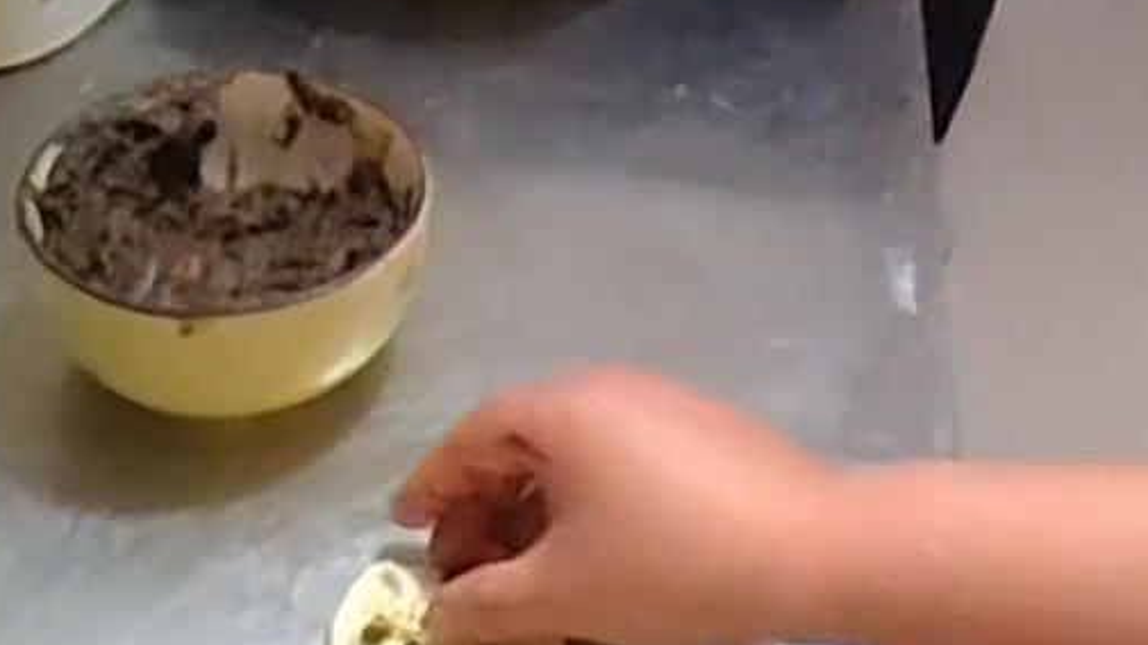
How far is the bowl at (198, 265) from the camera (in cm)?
54.9
